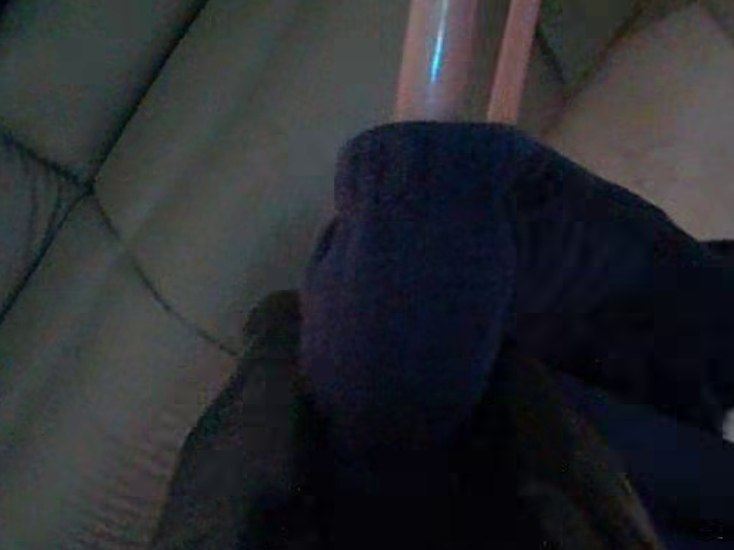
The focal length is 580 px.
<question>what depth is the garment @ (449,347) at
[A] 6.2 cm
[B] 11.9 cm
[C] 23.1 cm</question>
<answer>A</answer>
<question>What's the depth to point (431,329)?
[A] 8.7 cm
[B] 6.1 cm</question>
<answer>B</answer>
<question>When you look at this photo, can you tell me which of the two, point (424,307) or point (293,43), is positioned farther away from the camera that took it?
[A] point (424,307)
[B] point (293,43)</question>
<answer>B</answer>
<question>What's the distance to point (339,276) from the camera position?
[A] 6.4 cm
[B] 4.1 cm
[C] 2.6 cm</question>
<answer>A</answer>
